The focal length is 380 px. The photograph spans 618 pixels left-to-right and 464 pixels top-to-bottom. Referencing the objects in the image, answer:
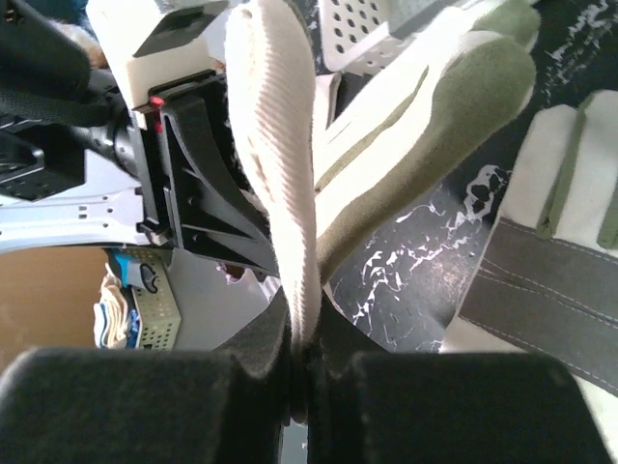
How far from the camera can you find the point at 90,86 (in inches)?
9.20

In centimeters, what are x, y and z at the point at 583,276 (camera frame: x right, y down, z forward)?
(16.1, 2.4, 21.9)

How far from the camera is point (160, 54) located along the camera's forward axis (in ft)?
0.64

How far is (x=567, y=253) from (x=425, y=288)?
0.11 meters

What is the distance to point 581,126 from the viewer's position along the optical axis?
0.715ft

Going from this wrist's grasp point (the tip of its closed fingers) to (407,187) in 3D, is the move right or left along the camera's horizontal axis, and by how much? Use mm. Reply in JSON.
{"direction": "right", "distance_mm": 32}

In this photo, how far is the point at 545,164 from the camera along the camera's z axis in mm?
238

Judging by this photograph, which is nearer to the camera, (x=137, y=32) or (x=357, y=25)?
(x=137, y=32)

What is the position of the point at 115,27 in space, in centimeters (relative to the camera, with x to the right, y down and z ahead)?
(-9.3, -10.0, 18.0)

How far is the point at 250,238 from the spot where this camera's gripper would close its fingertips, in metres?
0.09

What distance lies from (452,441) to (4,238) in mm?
509

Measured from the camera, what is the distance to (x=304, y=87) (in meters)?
0.08

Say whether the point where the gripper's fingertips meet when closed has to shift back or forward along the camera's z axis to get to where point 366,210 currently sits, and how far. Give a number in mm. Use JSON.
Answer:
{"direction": "back", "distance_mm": 31}

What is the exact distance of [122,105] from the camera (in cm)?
23.4

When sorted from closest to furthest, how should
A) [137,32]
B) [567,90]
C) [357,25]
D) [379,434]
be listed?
[379,434] < [137,32] < [567,90] < [357,25]

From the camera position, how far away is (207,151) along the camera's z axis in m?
0.20

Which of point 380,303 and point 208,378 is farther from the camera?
point 380,303

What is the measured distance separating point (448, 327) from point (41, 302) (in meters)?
1.07

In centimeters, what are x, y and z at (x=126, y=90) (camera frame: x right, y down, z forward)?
(-9.4, -7.4, 19.2)

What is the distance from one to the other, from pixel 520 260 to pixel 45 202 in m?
0.48

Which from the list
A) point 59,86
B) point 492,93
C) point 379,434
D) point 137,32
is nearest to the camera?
point 379,434

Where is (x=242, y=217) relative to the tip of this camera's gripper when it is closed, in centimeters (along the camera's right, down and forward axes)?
(-3.6, -3.1, 7.0)

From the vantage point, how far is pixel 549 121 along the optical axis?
23.4 cm

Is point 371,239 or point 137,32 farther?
point 371,239

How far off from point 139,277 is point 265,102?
76.1 cm

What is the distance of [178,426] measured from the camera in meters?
0.03

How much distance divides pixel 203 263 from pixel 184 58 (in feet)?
1.80
